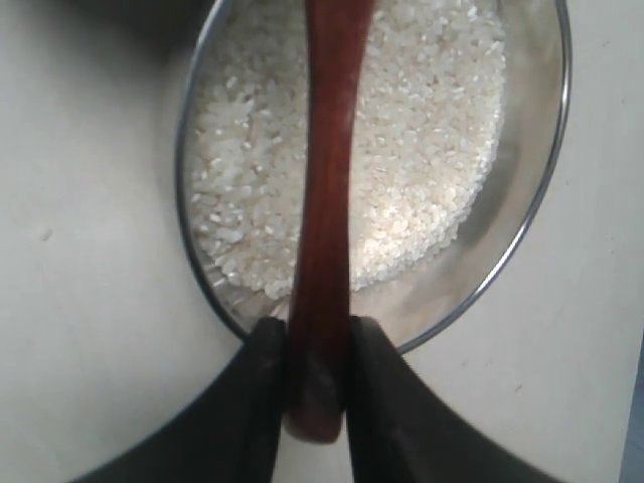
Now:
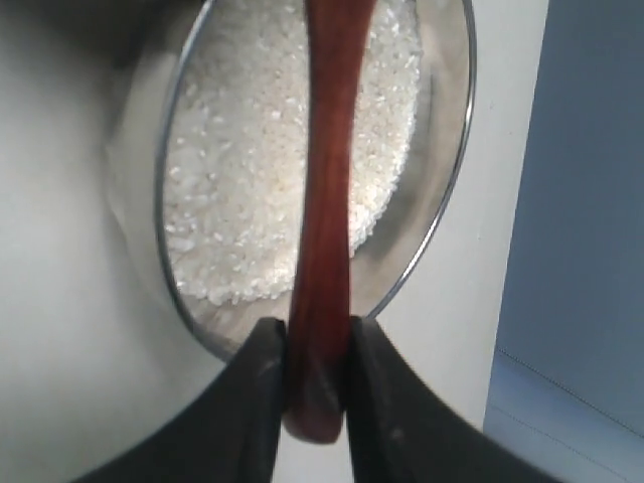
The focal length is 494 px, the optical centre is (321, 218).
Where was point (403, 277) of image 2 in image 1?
[483, 284]
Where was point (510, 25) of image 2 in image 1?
[642, 8]
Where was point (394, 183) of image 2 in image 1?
[479, 182]
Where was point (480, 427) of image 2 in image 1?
[620, 471]
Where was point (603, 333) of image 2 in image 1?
out of view
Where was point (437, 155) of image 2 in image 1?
[529, 150]
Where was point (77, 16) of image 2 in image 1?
[154, 26]
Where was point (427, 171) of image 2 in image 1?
[517, 169]
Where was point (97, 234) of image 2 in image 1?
[177, 230]
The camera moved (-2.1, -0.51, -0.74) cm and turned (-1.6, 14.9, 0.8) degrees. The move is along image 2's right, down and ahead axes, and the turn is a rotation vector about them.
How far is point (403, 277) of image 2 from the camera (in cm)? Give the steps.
Same point in image 1: (483, 284)
Lens distortion: small
With the camera's turn undone = (483, 284) rotated by (1.6, -14.9, -0.8) degrees = (350, 266)
Shift in x = 350 - 403 = -53 px
Pixels from centre = 350 - 321 = 29 px
Depth = (focal length * move right - pixels from centre * move ahead) / shift = (494 * (-2.1) - 29 * (-0.74)) / (-53) = (-1037.4 - (-21.46)) / (-53) = -1015.94 / (-53) = 19.2 cm
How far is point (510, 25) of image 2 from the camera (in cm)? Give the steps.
Same point in image 1: (642, 8)
Lens distortion: small
With the camera's turn undone = (642, 8) rotated by (1.6, -14.9, -0.8) degrees = (482, 14)
Shift in x = 482 - 510 = -28 px
Pixels from centre = 482 - 321 = 161 px
Depth = (focal length * move right - pixels from centre * move ahead) / shift = (494 * (-2.1) - 161 * (-0.74)) / (-28) = (-1037.4 - (-119.14)) / (-28) = -918.26 / (-28) = 32.8 cm
